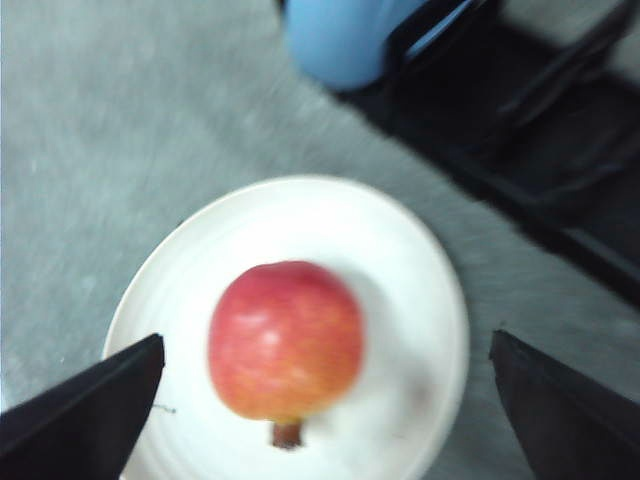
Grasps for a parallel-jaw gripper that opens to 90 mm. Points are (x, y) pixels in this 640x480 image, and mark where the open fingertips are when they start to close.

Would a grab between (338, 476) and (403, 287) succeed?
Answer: No

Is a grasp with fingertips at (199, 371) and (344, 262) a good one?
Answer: Yes

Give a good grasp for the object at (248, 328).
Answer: [[225, 420], [341, 268]]

